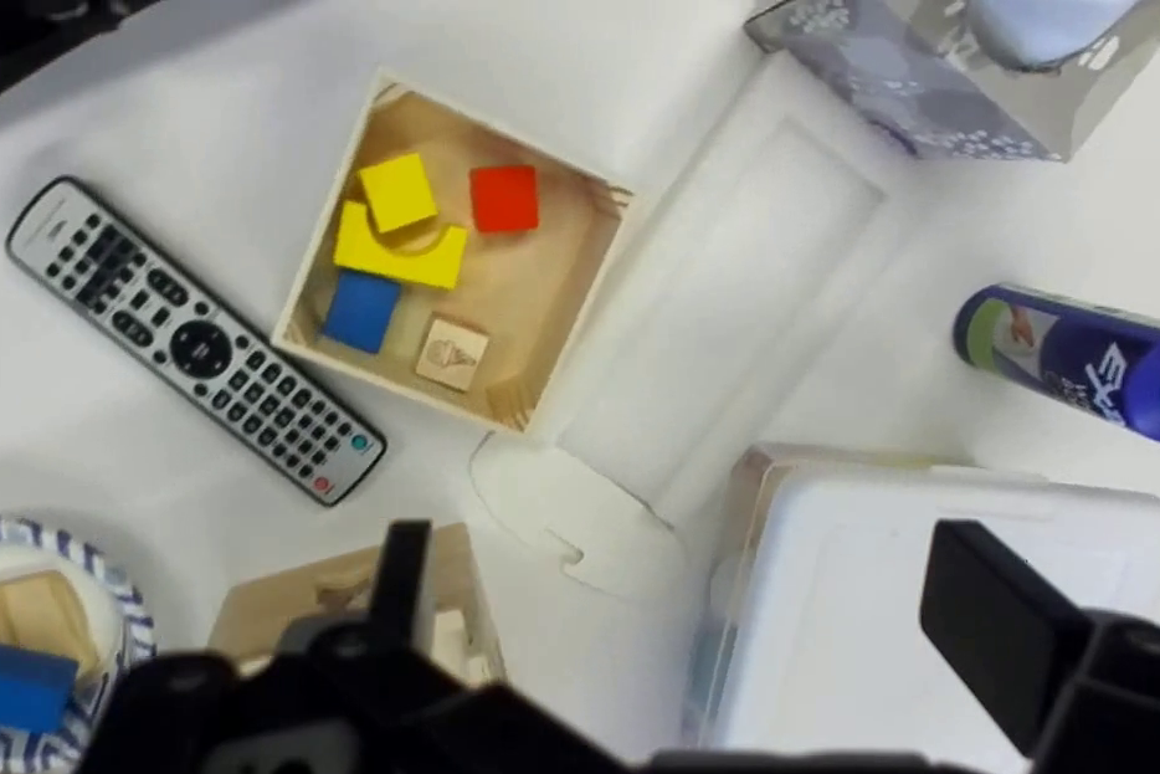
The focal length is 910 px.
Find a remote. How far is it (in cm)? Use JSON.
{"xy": [76, 246], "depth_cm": 43.7}
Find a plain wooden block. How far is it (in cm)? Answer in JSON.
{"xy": [456, 346], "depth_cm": 46.6}
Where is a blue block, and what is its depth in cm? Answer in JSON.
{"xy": [4, 687], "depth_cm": 47.8}
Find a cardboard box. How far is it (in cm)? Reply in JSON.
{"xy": [892, 51], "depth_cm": 35.8}
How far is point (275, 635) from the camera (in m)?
0.427
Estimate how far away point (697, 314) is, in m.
0.490
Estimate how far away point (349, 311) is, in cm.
44.8
